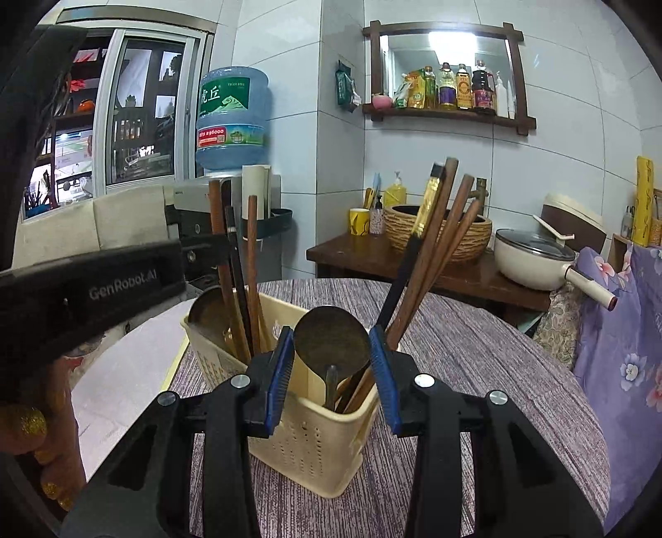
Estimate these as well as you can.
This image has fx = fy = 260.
The estimated depth of pixel 442,456 from the camera is 2 inches.
The estimated depth of the dull metal spoon bowl at 331,344 from the camera is 5 inches.
The estimated depth of pixel 399,473 from the camera is 7 inches.
The estimated depth of pixel 414,257 from the camera is 5 inches.
The estimated depth of pixel 368,205 from the camera is 44 inches.
The estimated depth of pixel 223,138 from the camera is 28 inches.
